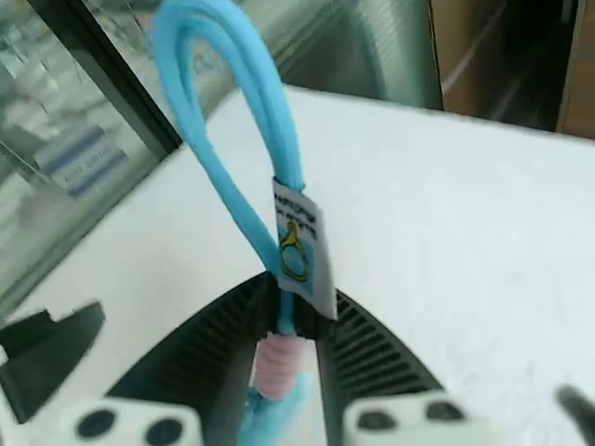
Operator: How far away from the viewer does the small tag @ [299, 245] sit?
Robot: Roughly 4.3 in.
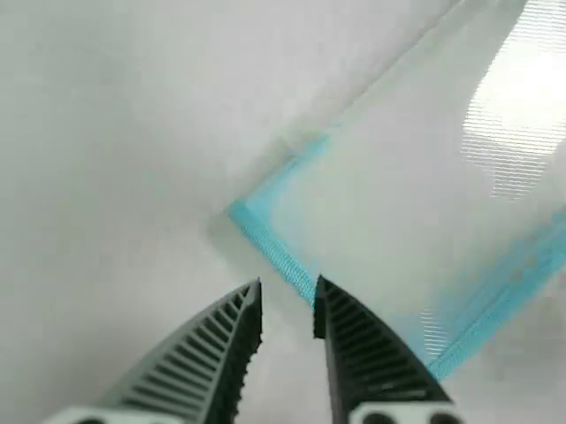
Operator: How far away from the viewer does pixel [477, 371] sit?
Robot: Roughly 7.8 in.
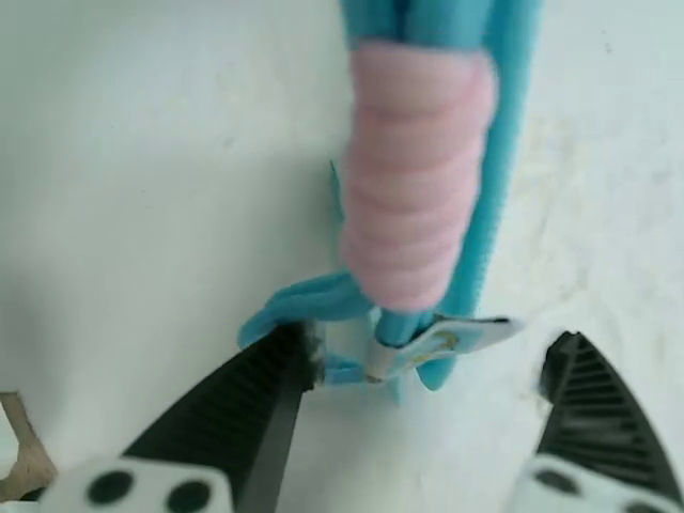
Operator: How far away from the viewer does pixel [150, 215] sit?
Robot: Roughly 9.1 in.
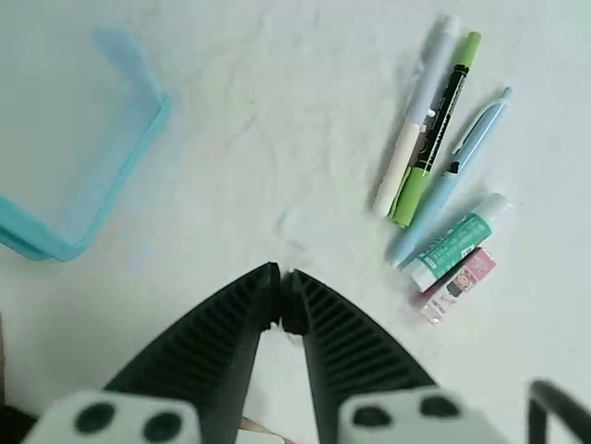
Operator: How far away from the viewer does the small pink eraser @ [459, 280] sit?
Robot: Roughly 10.2 in.
